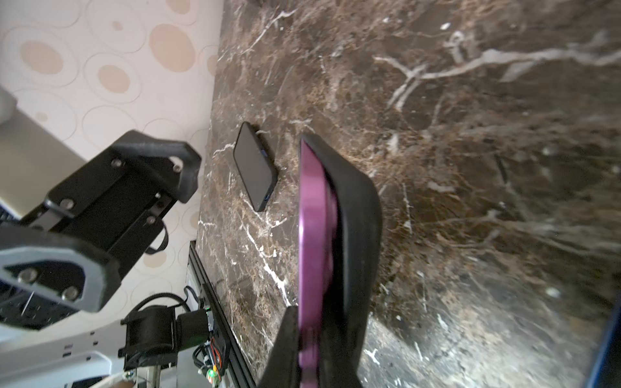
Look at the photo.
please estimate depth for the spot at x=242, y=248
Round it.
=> 38 cm.
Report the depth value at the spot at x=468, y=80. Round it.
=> 13 cm.
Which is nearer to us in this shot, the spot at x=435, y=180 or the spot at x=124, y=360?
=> The spot at x=435, y=180.
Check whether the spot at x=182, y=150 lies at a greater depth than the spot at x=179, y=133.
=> No.
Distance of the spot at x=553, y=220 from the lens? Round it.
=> 10 cm.
